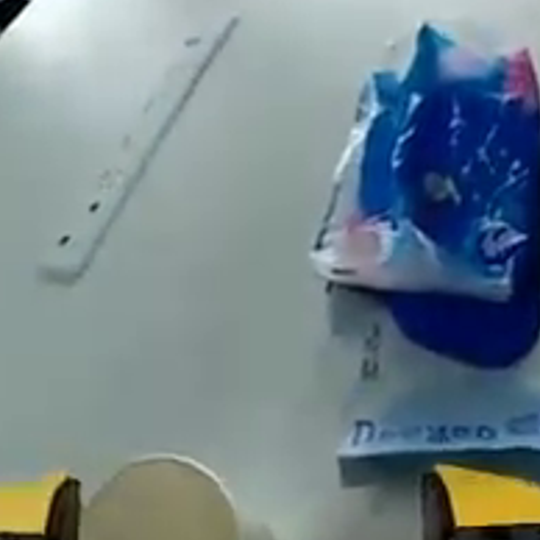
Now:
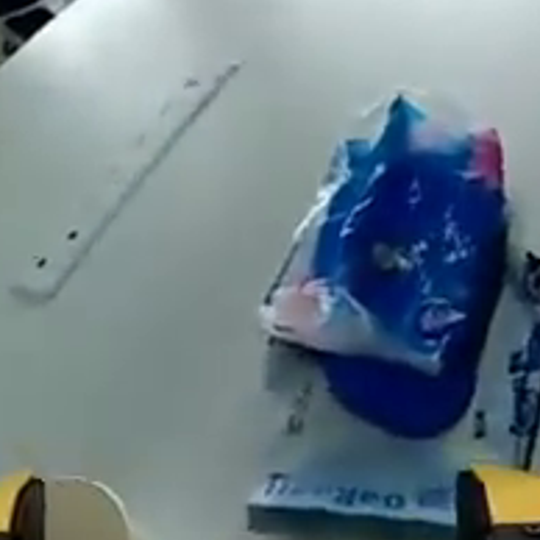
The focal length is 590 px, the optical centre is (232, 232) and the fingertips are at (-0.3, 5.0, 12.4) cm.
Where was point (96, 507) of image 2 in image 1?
[182, 484]
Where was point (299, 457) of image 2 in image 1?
[380, 401]
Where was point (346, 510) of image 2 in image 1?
[440, 448]
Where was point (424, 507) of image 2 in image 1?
[516, 435]
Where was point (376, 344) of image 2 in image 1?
[443, 276]
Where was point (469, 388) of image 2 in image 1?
[538, 310]
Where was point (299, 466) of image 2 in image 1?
[382, 410]
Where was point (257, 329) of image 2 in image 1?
[313, 276]
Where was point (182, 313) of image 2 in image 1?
[227, 271]
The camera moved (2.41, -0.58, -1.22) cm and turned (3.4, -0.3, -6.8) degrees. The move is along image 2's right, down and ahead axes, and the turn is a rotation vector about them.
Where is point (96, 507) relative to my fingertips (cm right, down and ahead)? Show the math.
Match in image 1: (182, 484)
Lens distortion: too large to triangulate
Depth by eye: about 19.1 cm
Right of the camera: about -4.9 cm
Down from the camera: about 9.9 cm
Offset = (right, down, depth) - fingertips = (-4.9, 9.9, 19.1) - (-0.3, 5.0, 12.4) = (-4.6, 4.9, 6.7) cm
Would the fingertips close on that exact spot? no
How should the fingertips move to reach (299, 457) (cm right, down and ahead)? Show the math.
Match in image 1: (380, 401)
Lens distortion: noticeable, but triangulation still works here
Without the rotation = (380, 401) rotated by (-3.4, 0.3, 6.8) degrees = (363, 457)
Disparity in x = 363 - 299 = 64 px
Pixels from centre = 363 - 232 = 131 px
Depth = (focal length * move right - pixels from centre * move ahead) / disparity = (590 * 2.41 - 131 * (-1.22)) / 64 = (1421.9 - (-159.82)) / 64 = 1581.72 / 64 = 24.7 cm
Right of the camera: about 3.0 cm
Down from the camera: about 10.0 cm
Offset = (right, down, depth) - fingertips = (3.0, 10.0, 24.7) - (-0.3, 5.0, 12.4) = (3.3, 5.0, 12.3) cm
Would the fingertips close on that exact spot? no
